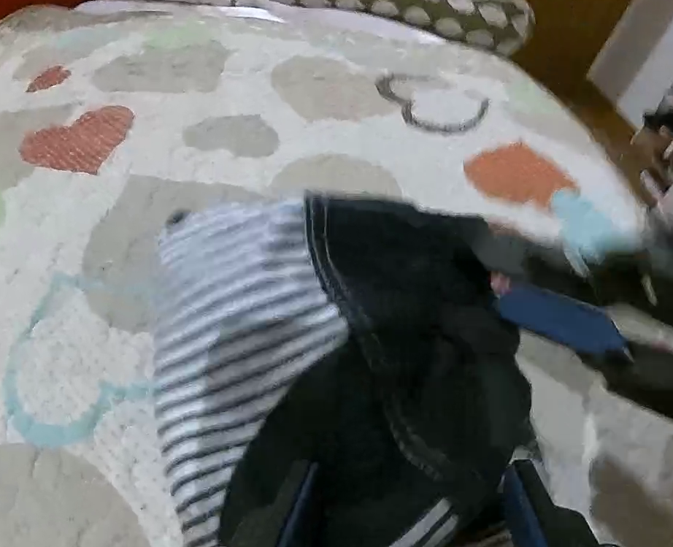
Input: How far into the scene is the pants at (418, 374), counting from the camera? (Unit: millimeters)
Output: 146 millimeters.
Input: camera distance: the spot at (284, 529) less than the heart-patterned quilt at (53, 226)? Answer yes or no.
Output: Yes.
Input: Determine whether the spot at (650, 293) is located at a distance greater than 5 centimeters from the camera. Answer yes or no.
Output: Yes.
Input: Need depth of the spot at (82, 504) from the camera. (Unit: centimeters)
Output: 13.5 centimeters.
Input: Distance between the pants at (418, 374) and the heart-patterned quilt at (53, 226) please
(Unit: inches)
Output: 8.6 inches.
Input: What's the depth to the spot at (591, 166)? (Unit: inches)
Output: 15.8 inches.
